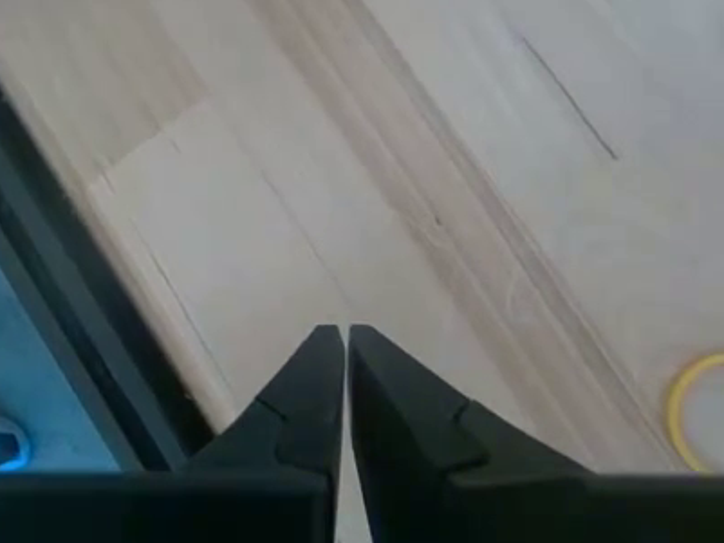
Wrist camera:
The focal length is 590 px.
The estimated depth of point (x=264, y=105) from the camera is 15 centimeters.
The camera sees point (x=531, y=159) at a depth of 15 centimeters.
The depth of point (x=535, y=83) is 15 centimeters.
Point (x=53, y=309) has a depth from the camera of 15 centimeters.
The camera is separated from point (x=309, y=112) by 15 centimeters.
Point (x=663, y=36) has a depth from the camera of 15 centimeters.
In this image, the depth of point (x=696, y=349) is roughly 15 centimeters.
